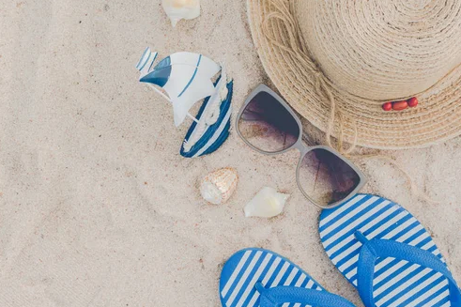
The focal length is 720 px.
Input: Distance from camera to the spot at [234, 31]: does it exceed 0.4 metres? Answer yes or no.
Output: Yes
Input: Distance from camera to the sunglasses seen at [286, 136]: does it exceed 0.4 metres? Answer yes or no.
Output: Yes
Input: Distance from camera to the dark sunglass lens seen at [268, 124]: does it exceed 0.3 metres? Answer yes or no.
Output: Yes
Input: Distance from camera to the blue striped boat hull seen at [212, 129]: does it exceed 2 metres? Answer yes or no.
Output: No
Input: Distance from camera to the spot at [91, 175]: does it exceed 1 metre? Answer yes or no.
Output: No
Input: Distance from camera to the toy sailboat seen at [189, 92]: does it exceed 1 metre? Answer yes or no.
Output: No
